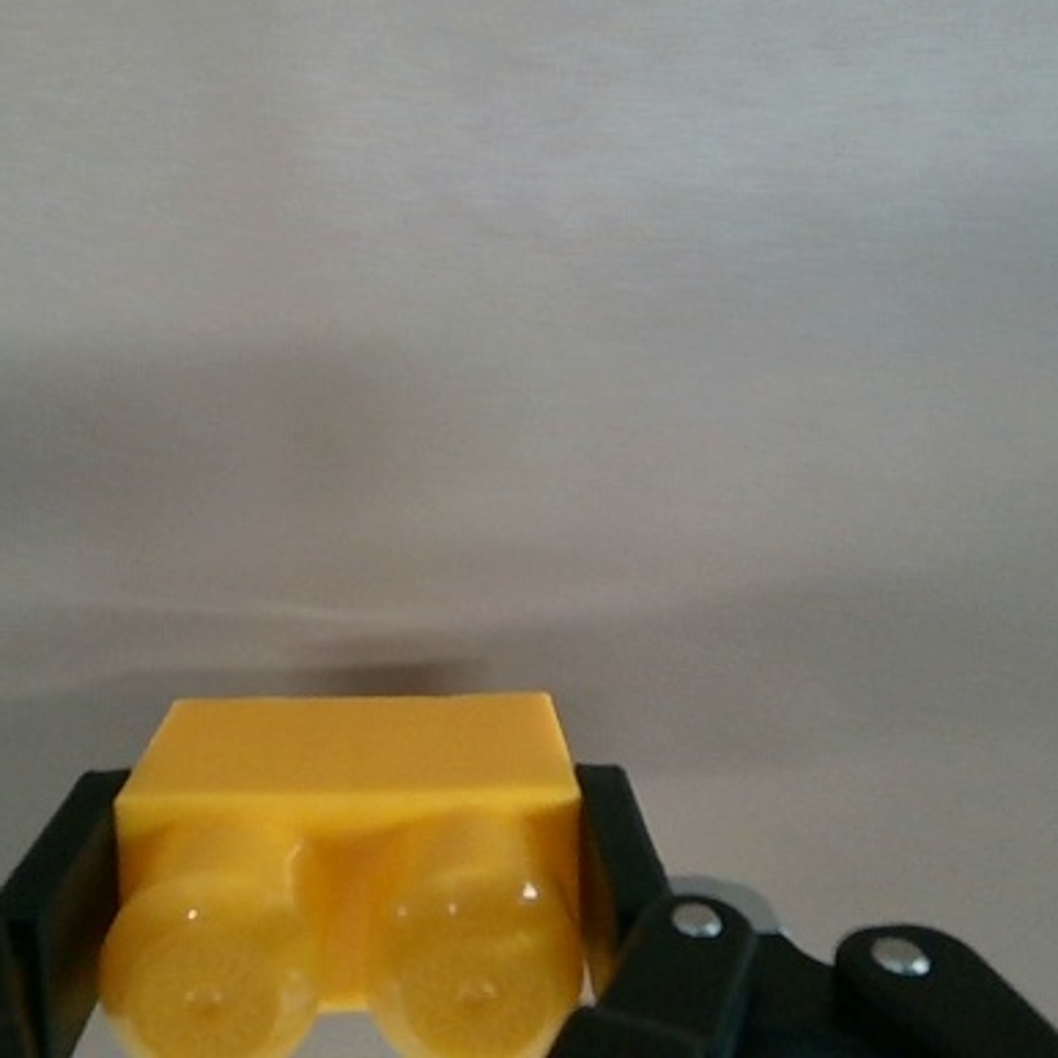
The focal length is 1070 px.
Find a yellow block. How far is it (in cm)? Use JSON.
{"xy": [333, 853], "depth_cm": 13.7}
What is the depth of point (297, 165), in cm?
19.3
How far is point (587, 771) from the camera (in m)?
0.152
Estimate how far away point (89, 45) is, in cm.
18.8
